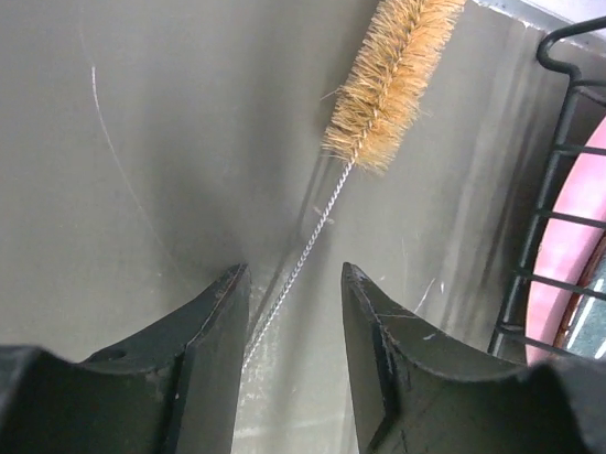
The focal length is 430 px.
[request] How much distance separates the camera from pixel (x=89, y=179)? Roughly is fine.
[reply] 0.12 meters, roughly.
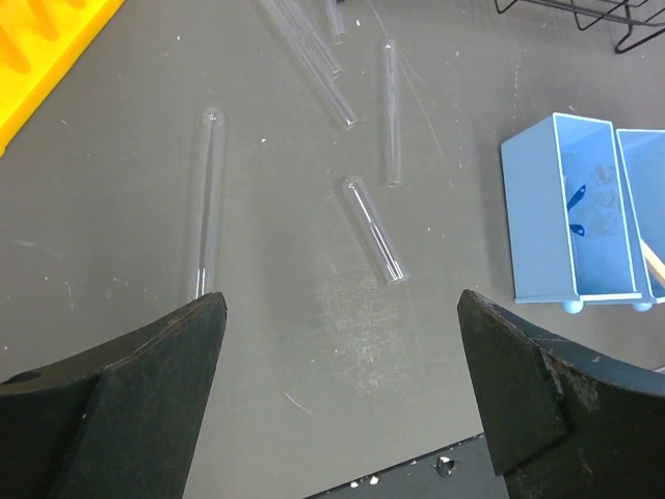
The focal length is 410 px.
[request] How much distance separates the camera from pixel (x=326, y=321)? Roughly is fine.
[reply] 0.33 meters, roughly.
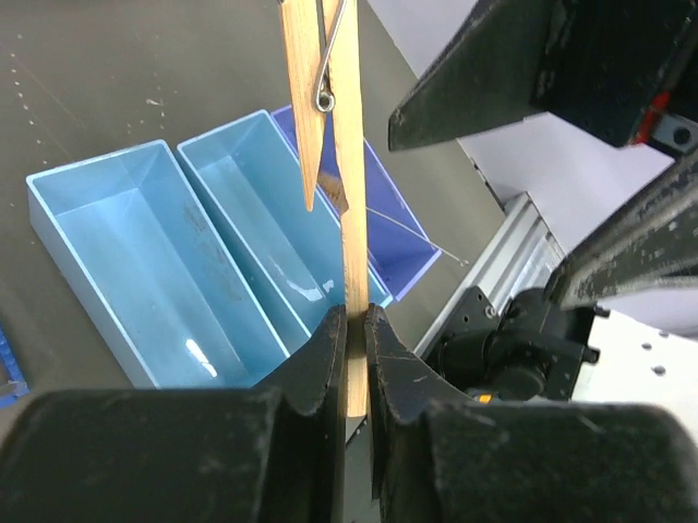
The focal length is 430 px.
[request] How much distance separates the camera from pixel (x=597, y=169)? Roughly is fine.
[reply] 0.55 meters, roughly.
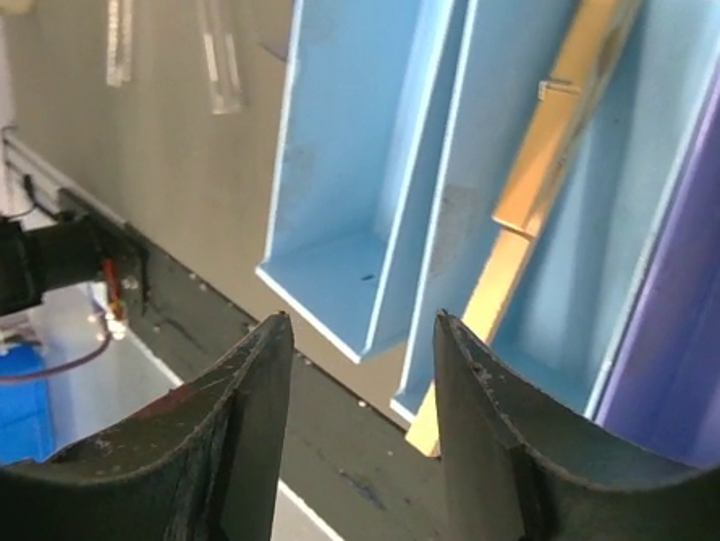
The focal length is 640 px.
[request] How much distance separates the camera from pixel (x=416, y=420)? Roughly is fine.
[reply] 0.23 meters, roughly.
